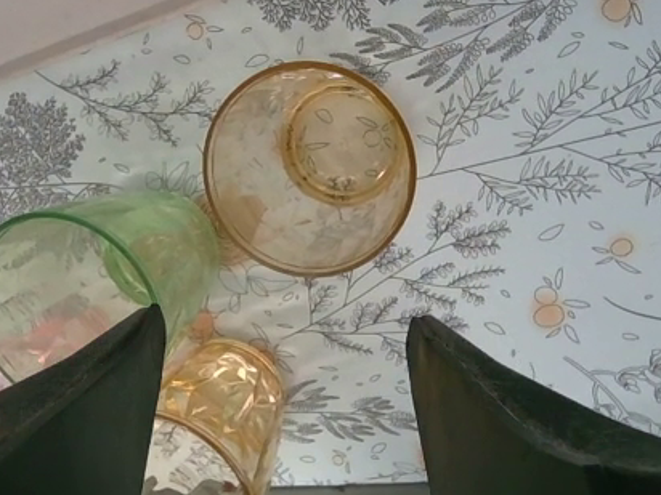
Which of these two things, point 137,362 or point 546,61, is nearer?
point 137,362

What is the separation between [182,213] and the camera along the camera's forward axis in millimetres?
282

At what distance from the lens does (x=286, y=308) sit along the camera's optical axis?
1.030 ft

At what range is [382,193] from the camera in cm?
27.7

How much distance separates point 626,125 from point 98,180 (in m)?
0.243

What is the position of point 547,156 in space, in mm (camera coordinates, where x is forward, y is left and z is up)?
(270, -91, 38)

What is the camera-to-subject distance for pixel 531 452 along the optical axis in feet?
0.243

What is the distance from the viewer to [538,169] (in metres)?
0.273

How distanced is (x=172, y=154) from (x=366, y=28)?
0.109m

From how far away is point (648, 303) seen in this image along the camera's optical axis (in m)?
0.281

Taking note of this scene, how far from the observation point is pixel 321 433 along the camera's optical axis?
332mm

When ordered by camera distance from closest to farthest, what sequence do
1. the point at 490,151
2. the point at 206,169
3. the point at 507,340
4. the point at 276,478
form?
the point at 206,169 → the point at 490,151 → the point at 507,340 → the point at 276,478

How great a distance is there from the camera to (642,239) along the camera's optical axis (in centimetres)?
27.4

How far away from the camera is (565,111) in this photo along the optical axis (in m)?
0.264

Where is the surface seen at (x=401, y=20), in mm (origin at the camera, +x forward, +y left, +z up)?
(265, -30, 95)

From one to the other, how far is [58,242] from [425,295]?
0.562 ft

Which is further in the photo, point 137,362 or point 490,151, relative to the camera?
point 490,151

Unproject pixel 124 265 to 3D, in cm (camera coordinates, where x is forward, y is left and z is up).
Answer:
(32.2, 10.7, -0.9)

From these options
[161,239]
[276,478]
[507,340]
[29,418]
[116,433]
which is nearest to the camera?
[29,418]

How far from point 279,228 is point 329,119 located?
6.2cm

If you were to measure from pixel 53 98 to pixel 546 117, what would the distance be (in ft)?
0.756
